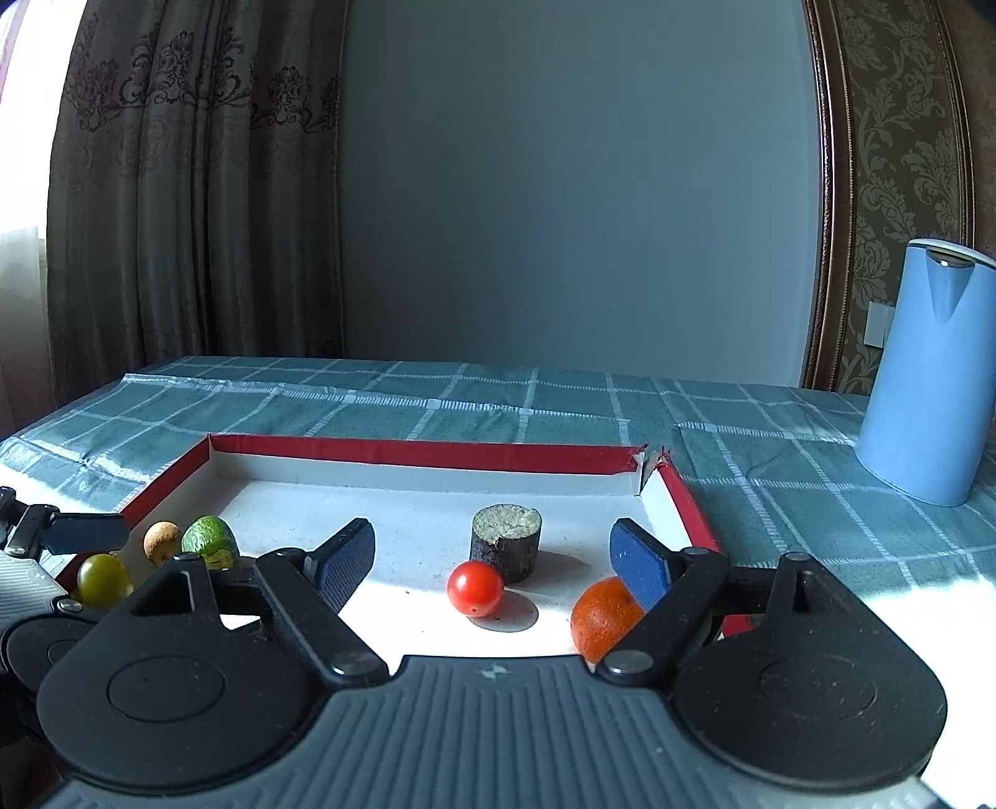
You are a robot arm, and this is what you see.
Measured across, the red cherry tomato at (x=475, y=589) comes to 0.026m.
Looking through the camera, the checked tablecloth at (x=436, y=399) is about 0.458m away.
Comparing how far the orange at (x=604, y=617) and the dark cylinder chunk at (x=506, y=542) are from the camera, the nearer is the orange.
